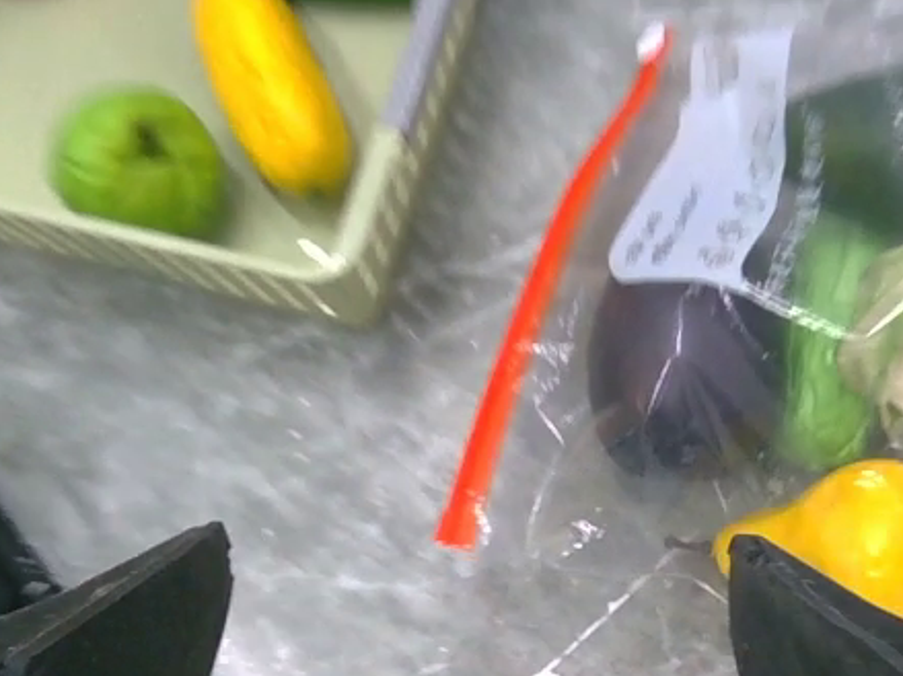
Give your best guess for how wide the dark purple eggplant at [681, 364] is. 6.7 centimeters
